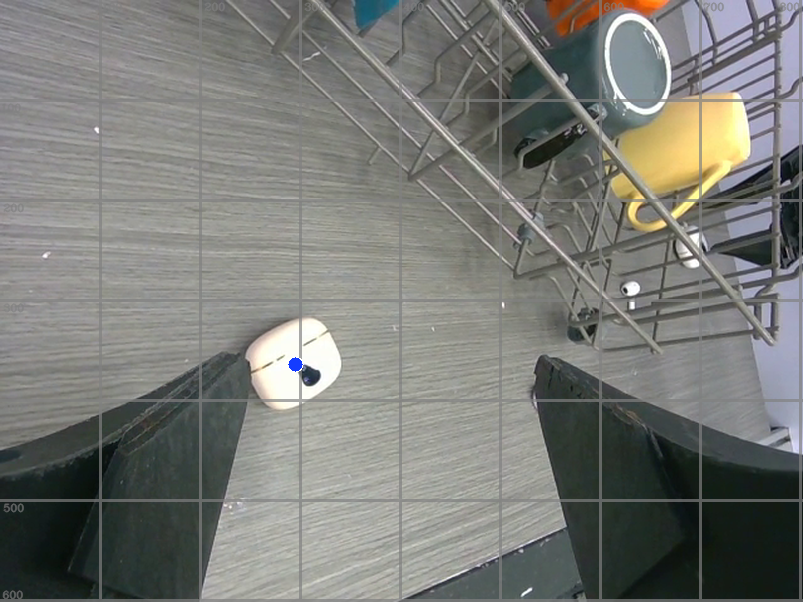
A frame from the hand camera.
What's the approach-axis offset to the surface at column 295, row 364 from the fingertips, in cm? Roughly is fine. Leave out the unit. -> 7
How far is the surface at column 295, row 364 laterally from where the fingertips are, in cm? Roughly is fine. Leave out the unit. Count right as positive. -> -6
